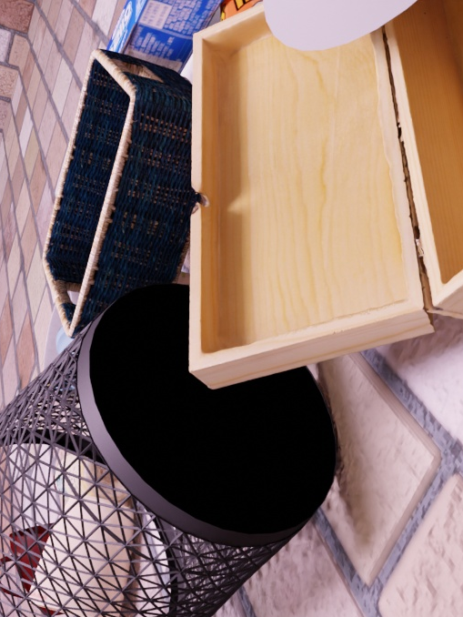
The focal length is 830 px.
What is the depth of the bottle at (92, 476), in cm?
86.7
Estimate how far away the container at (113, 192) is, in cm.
63.1
